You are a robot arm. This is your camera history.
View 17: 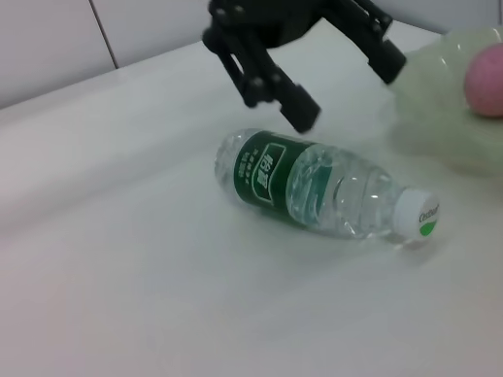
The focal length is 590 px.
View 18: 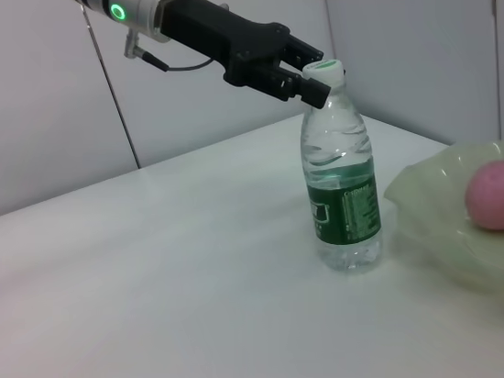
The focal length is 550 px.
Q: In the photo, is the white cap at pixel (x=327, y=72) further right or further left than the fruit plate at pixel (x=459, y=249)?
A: Left
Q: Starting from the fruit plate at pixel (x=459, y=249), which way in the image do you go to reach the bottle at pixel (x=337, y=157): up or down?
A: Up
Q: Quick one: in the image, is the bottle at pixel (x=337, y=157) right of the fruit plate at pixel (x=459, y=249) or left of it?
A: Left
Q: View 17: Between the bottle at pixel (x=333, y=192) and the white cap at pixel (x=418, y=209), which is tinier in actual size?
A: The white cap
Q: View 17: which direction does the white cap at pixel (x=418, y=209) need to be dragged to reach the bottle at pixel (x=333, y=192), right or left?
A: Left
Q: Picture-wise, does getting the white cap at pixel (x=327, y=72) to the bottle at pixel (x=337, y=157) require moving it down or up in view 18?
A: Down
